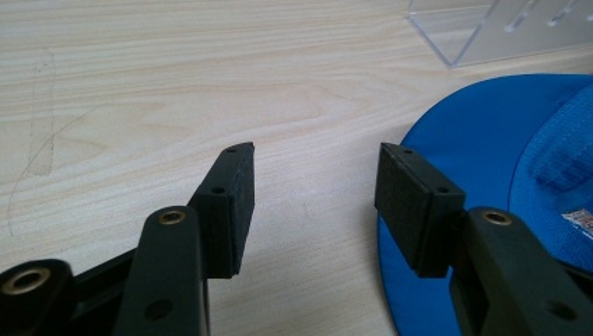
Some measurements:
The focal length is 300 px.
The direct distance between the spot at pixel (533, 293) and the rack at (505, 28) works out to 20.3 cm.
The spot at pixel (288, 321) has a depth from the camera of 11.7 cm.
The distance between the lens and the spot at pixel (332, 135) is 16.9 cm.
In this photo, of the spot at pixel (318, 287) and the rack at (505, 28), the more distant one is the rack at (505, 28).
